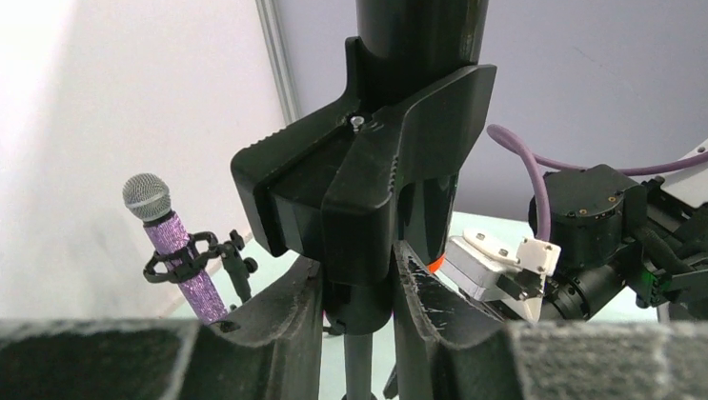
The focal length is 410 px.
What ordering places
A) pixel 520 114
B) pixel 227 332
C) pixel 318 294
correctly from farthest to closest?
pixel 520 114 > pixel 318 294 > pixel 227 332

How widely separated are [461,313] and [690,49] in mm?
713

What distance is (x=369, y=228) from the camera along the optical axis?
84 mm

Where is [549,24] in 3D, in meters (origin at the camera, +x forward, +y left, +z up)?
(0.633, -0.309, 0.278)

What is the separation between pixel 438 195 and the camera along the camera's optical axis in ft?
0.467

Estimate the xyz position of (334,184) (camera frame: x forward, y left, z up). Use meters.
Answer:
(0.087, 0.004, 0.003)

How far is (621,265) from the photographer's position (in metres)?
0.317

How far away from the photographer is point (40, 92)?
1.685 ft

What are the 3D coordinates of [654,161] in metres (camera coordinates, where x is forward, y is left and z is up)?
(0.665, -0.504, 0.065)

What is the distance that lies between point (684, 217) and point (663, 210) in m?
0.014

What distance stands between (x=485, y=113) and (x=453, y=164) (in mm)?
19

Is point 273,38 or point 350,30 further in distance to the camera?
point 273,38

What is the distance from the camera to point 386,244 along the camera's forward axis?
90 millimetres

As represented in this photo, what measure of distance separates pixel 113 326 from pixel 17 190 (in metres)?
0.612

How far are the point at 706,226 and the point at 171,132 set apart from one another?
27.62 inches

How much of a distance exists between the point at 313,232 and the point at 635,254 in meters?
0.315

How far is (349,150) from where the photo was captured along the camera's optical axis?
0.094 m

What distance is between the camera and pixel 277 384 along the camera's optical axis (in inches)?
2.36

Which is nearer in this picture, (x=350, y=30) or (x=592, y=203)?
(x=592, y=203)

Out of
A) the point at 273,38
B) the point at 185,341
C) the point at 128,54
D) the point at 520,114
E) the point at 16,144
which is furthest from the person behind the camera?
the point at 273,38

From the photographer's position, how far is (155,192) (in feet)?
1.596

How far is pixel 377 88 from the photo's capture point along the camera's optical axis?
115 millimetres

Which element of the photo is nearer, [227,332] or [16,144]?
[227,332]
